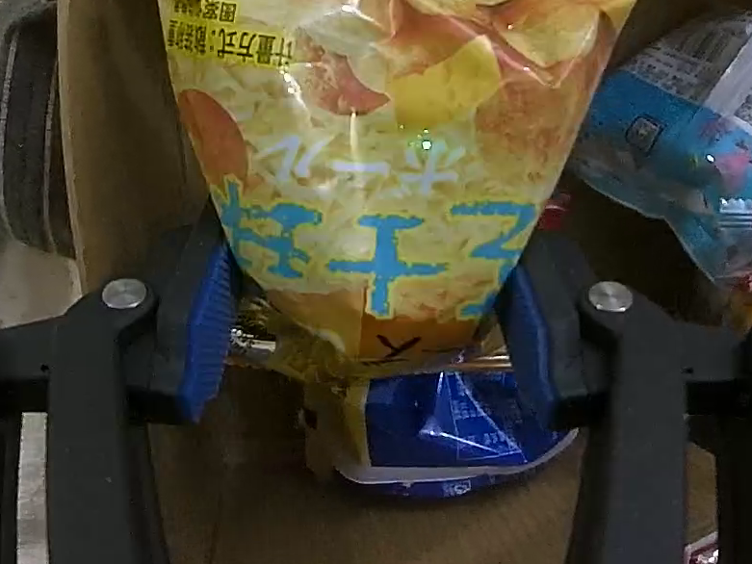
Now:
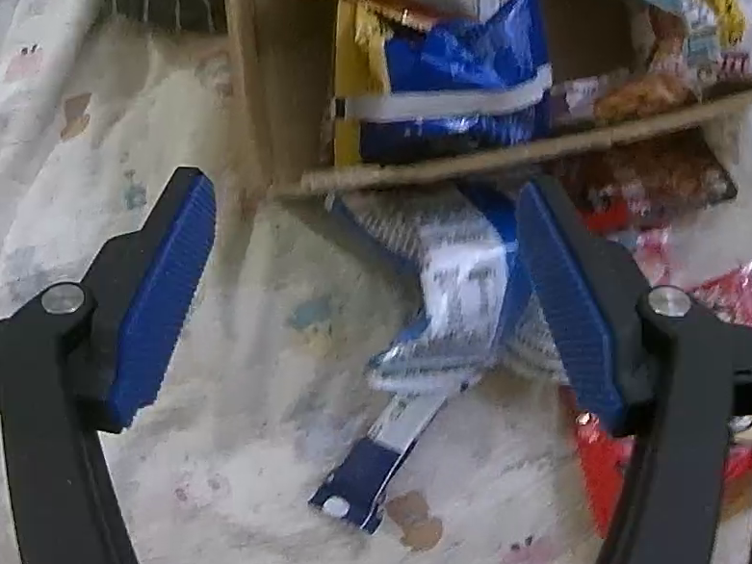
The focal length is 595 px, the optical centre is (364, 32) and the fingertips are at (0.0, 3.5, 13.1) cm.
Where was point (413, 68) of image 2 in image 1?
[406, 441]
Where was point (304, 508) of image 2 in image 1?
out of view
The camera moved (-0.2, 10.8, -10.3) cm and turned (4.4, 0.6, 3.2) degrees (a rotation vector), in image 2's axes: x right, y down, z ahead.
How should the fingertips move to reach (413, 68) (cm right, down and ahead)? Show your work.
Match in image 1: (406, 441)
Lens distortion: too large to triangulate
Depth by eye ≈ 23.2 cm
Right of the camera = (x - centre x) × depth / focal length = (413 - 364) × 23.2 / 595 = 1.9 cm
Down from the camera = (y - centre y) × depth / focal length = (68 - 32) × 23.2 / 595 = 1.4 cm
Offset = (right, down, depth) - fingertips = (1.9, 1.4, 23.2) - (0.0, 3.5, 13.1) = (1.9, -2.1, 10.1) cm
Would closing now pinch that exact spot? no
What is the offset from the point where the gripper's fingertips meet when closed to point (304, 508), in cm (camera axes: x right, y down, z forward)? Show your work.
Match in image 1: out of view, so can't triangulate
Depth by eye ≈ 18.0 cm
Right of the camera ≈ -2.4 cm
Down from the camera ≈ 19.1 cm
Offset = (right, down, depth) - fingertips = (-2.4, 19.1, 18.0) - (0.0, 3.5, 13.1) = (-2.4, 15.6, 4.9) cm
Would closing now pinch that exact spot? no
